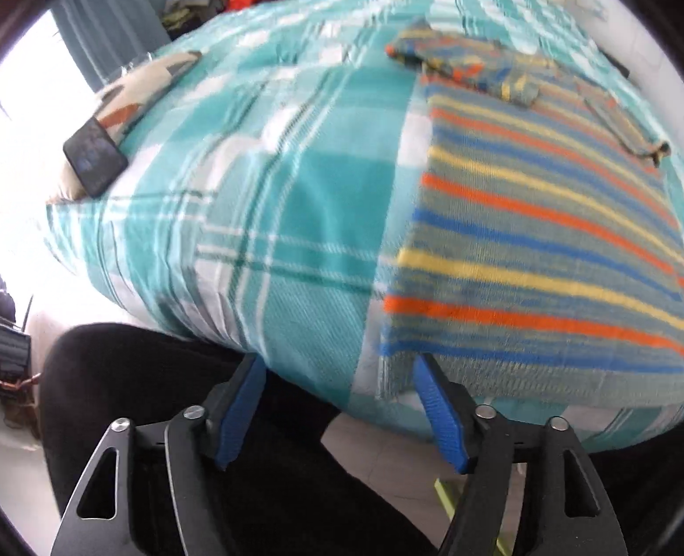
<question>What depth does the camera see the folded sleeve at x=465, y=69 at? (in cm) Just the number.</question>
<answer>21.7</answer>
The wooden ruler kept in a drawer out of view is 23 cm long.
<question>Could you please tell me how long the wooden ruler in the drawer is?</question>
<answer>The wooden ruler in the drawer is 23 cm long.</answer>
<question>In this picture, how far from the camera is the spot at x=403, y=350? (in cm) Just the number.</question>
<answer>15.3</answer>
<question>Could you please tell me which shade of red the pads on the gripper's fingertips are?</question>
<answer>The pads on the gripper's fingertips are actually blue, not red.</answer>
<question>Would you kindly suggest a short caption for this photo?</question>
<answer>Gripper facing a striped knit garment on checked fabric</answer>
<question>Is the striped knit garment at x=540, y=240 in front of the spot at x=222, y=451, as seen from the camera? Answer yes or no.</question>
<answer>No.</answer>
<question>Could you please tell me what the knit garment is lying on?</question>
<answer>The knit garment is lying on a teal and white checked cloth.</answer>
